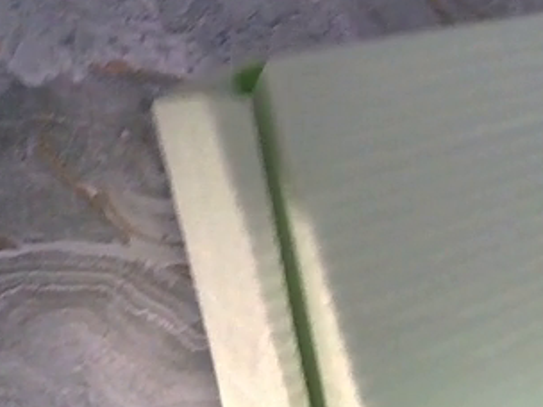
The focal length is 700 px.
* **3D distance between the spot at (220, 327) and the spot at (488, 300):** 0.051 meters
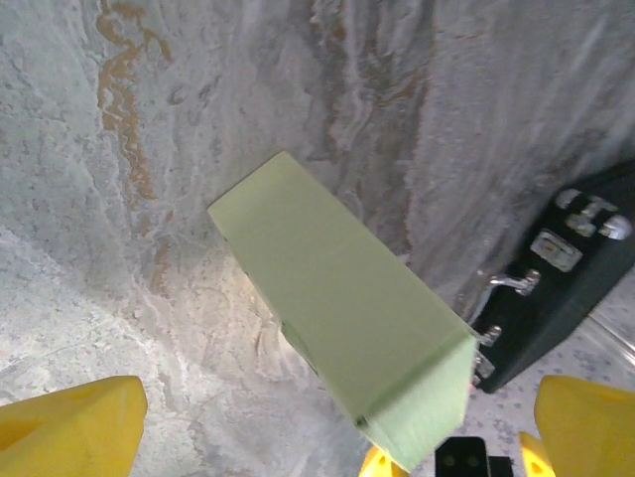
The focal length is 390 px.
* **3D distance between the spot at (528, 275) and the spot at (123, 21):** 0.408 meters
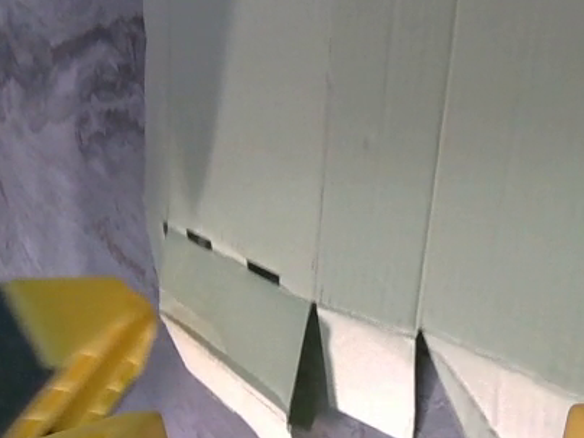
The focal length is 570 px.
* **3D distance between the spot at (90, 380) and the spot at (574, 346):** 0.167 meters
